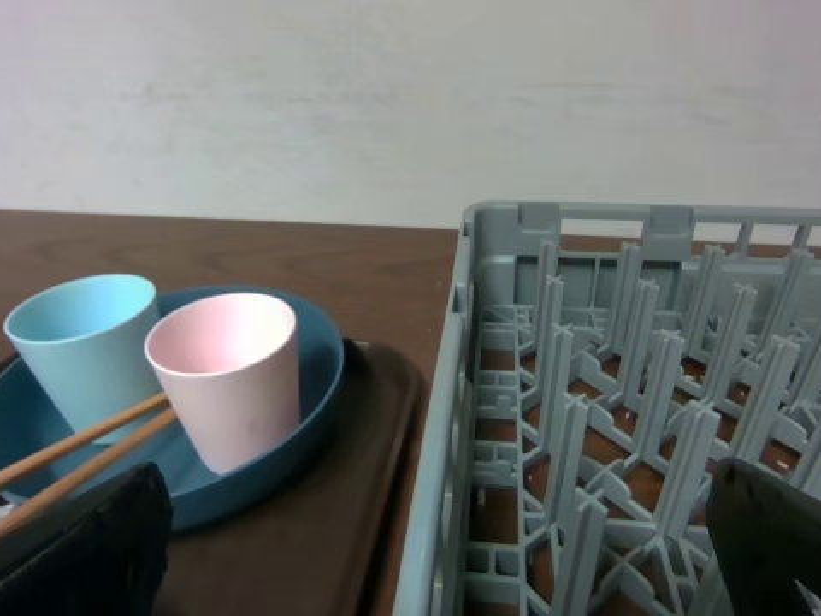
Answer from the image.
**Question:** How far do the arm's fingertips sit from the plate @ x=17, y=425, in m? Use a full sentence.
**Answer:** Right now, the plate @ x=17, y=425 is 0.317 m from the gripper tips.

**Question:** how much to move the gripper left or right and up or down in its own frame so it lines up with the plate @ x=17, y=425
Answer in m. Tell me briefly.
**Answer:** Shift 0.232 m to the left and 0.119 m down.

